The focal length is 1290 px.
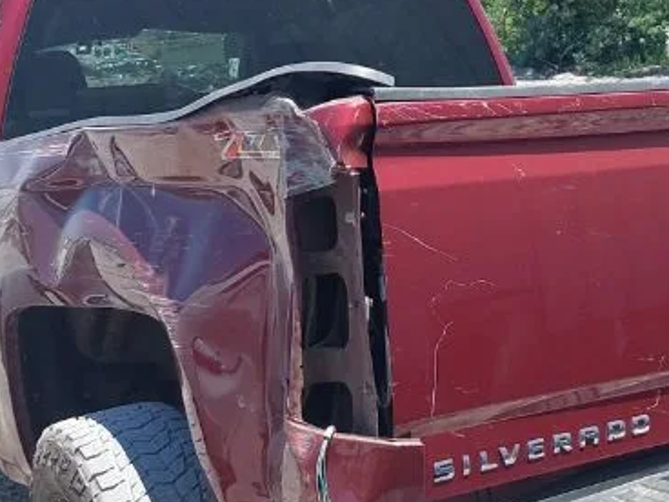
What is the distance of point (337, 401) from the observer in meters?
2.44

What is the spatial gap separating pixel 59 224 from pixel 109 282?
1.07 ft

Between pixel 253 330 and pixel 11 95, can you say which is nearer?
pixel 253 330

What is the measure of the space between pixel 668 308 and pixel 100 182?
1.34m

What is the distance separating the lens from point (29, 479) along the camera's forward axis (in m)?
3.42

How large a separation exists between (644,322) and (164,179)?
105 centimetres

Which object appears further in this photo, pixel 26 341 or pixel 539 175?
pixel 26 341

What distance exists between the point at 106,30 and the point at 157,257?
5.39 feet

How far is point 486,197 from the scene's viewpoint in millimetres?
2396

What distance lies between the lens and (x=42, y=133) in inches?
136

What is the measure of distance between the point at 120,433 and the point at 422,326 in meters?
0.92

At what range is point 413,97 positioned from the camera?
2.34 meters

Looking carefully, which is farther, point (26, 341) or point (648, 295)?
point (26, 341)

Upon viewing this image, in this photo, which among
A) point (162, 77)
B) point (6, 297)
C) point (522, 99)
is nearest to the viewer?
point (522, 99)

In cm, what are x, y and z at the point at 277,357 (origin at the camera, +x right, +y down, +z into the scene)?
(-10, 20, 239)

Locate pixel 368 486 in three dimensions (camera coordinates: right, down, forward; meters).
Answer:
(0.06, 0.43, 2.32)

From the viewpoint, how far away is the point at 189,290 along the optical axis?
2.64m

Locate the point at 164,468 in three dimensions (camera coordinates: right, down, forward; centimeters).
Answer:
(-37, 47, 285)

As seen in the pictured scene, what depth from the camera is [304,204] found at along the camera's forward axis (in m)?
2.38

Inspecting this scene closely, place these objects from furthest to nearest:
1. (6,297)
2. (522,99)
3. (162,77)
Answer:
(162,77) > (6,297) > (522,99)

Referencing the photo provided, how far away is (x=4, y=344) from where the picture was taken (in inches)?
142

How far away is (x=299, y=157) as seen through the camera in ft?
7.57

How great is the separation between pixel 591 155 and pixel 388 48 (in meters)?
2.06
